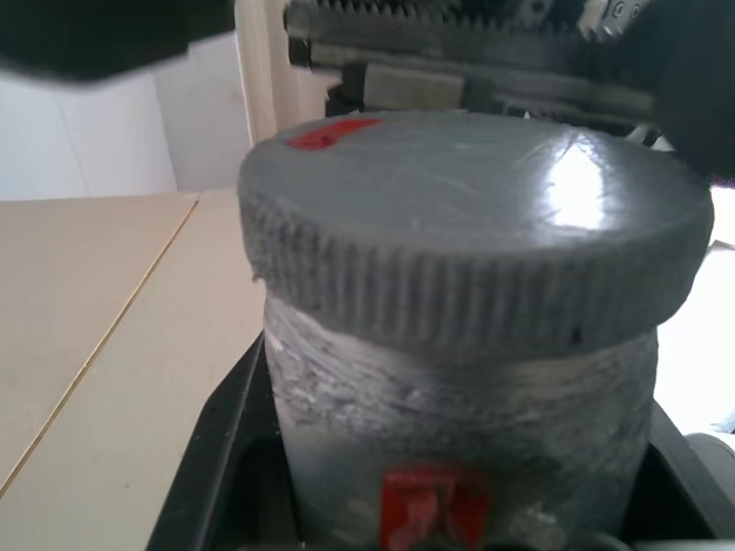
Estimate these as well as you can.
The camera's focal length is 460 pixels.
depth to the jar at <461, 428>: 56 mm
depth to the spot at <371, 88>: 89 mm
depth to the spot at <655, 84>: 62 mm
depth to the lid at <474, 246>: 48 mm
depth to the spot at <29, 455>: 287 mm
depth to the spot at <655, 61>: 61 mm
